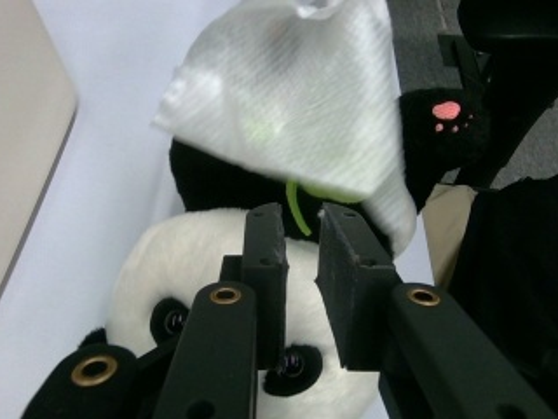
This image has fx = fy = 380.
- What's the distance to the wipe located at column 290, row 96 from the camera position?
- 15.9cm
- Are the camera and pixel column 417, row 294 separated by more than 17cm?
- No
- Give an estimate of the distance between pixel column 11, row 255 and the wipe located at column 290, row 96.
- 22.3cm
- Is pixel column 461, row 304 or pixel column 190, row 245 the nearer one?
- Pixel column 190, row 245
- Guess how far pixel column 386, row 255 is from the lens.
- 8.2cm
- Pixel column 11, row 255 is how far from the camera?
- 25.1cm
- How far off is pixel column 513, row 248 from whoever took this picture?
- 37.6cm
